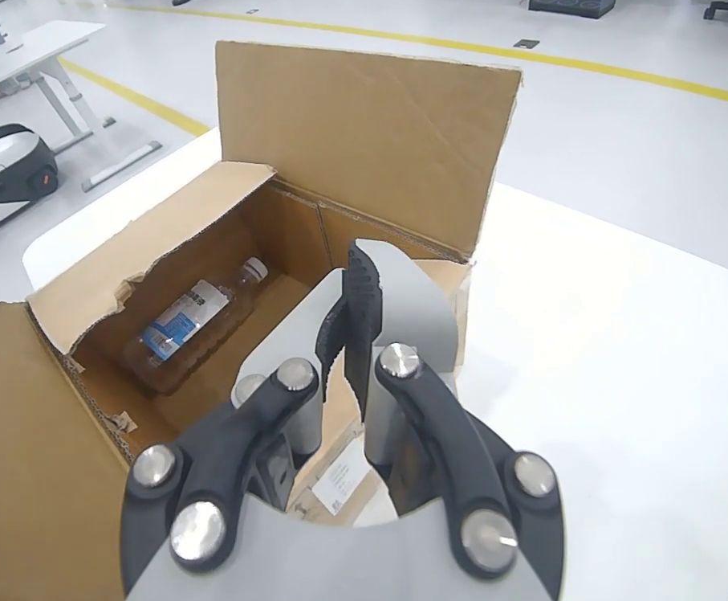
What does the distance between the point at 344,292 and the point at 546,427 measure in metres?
0.309

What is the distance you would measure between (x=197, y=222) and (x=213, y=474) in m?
0.299

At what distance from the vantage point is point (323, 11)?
2908 mm

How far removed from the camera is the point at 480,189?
0.242 metres

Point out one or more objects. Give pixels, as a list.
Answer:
- box floor (258, 334)

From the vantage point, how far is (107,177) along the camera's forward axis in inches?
74.21

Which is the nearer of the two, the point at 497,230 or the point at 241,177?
the point at 241,177

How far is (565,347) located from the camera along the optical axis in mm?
389

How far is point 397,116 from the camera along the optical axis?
0.846ft

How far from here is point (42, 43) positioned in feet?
5.259

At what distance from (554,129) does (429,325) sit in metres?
1.820

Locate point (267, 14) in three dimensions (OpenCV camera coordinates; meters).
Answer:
(-0.859, -2.497, 3.106)

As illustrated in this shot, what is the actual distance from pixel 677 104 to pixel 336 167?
1999mm

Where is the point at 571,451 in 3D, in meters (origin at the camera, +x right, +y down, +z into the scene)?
(0.177, 0.131, 0.336)

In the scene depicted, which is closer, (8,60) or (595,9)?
(8,60)

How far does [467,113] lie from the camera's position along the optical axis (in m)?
0.227

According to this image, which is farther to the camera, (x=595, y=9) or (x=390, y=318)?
(x=595, y=9)

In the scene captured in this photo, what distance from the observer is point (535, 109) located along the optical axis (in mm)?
1672
